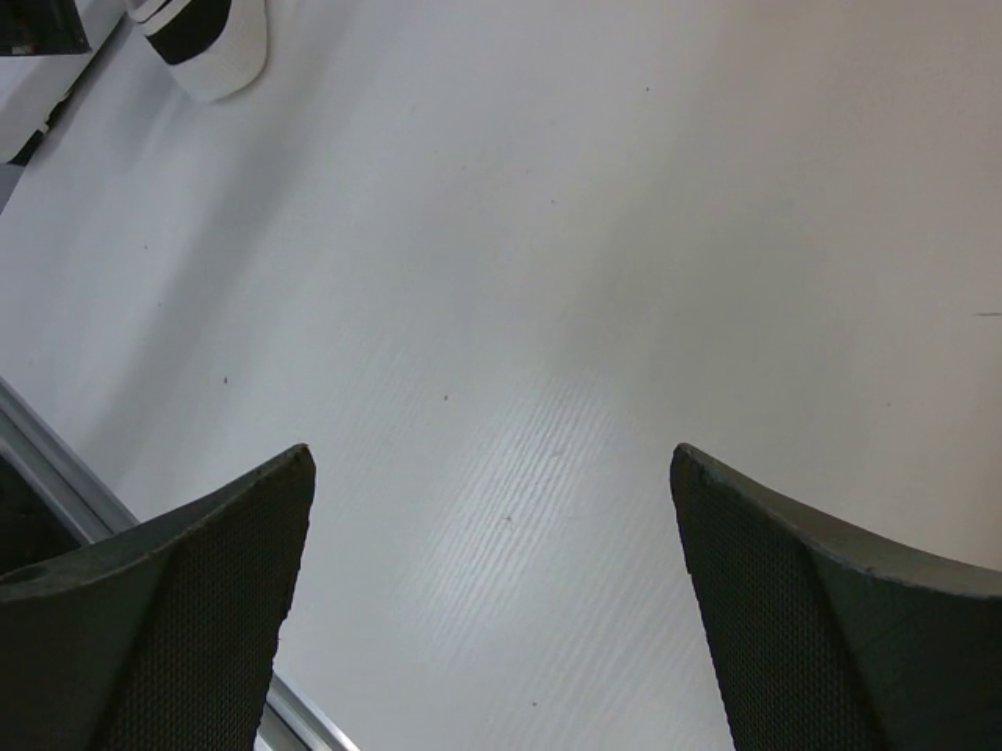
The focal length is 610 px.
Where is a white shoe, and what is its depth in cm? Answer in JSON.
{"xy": [210, 43], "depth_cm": 45.4}
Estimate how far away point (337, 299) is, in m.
0.423
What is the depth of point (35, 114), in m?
0.570
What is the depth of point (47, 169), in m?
0.588
